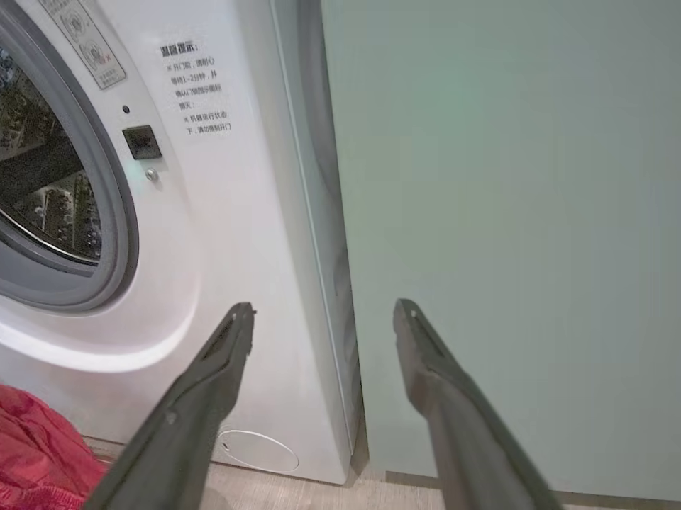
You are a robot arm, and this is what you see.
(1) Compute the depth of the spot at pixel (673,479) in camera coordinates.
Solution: 0.339 m
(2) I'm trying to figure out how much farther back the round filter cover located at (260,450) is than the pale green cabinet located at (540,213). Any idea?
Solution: 0.232 m
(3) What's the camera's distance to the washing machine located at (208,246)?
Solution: 0.250 m
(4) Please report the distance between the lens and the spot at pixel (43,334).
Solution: 0.408 m
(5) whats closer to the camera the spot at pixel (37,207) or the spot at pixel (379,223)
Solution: the spot at pixel (379,223)
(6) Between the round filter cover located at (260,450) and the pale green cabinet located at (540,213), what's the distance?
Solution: 0.420 m
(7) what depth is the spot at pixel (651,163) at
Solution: 0.181 m
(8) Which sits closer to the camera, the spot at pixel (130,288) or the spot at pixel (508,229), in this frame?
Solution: the spot at pixel (508,229)
